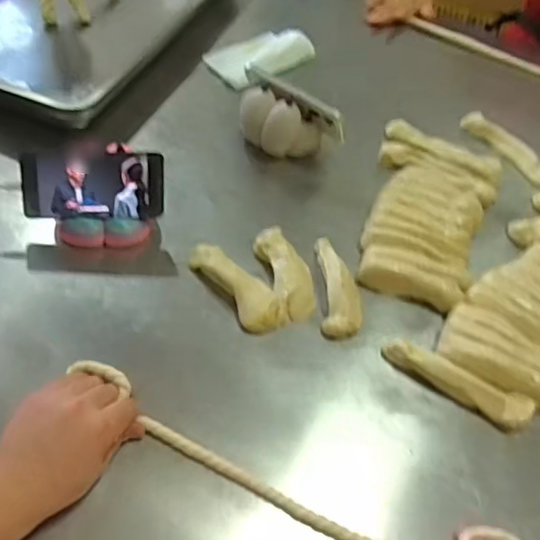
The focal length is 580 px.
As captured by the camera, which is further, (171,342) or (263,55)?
(263,55)

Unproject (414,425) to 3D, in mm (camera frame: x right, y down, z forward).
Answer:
(141, 157, 598)

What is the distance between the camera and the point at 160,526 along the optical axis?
0.489 m

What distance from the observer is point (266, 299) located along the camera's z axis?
639mm

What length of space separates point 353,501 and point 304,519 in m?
0.059

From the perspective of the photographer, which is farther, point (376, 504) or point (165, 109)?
point (165, 109)

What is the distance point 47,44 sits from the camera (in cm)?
94.1

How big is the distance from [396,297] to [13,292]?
44.2 centimetres

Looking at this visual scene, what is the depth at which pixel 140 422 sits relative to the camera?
1.705 feet

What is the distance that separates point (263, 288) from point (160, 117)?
36.1cm

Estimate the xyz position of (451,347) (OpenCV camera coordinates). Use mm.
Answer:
(190, 85, 653)

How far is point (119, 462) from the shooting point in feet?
1.690

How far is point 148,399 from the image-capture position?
550 mm

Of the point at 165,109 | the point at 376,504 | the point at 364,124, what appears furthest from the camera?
the point at 364,124

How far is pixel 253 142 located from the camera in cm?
83.9

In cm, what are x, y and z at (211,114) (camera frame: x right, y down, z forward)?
(-9.2, -23.1, 88.1)

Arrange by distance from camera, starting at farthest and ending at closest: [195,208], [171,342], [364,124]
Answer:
[364,124]
[195,208]
[171,342]

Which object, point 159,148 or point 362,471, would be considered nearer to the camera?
point 362,471

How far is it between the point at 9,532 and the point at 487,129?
83.6 centimetres

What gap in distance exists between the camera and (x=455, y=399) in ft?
2.042

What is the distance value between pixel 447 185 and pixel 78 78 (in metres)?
0.564

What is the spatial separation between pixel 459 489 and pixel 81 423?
1.203 feet

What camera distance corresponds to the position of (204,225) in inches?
28.83
